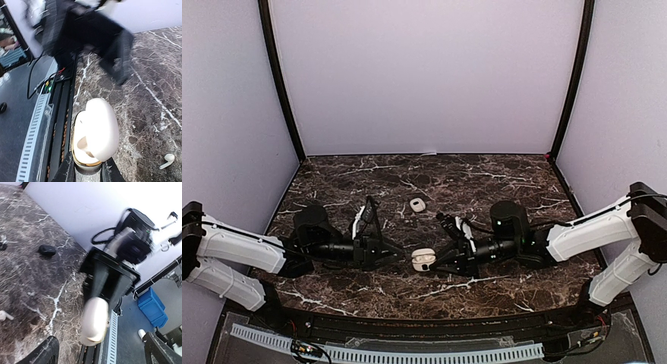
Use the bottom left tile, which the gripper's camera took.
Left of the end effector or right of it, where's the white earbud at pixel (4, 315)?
left
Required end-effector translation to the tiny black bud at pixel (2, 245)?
left: 25cm; up: 4cm; forward: 21cm
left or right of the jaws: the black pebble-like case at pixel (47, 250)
left
